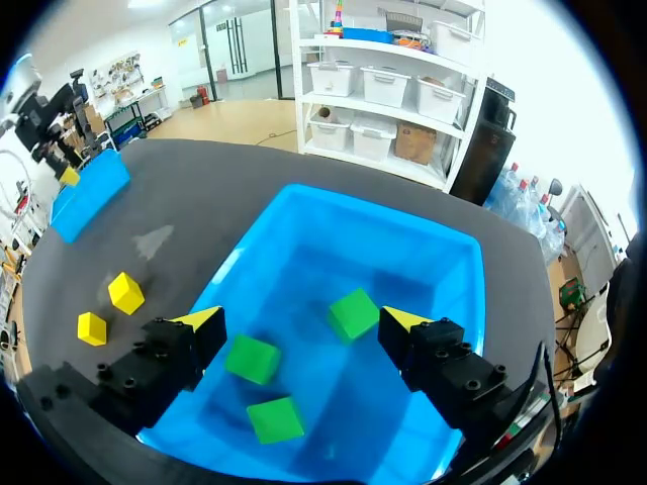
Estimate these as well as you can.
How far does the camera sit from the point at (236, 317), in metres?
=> 0.146 m.
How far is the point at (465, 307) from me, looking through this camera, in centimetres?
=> 11.0 cm.
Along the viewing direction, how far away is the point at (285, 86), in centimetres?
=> 265.8 cm.
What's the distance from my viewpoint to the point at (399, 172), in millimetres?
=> 1304 mm.
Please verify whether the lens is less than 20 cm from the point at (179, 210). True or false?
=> False.
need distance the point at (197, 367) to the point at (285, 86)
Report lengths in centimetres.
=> 350.3 cm.
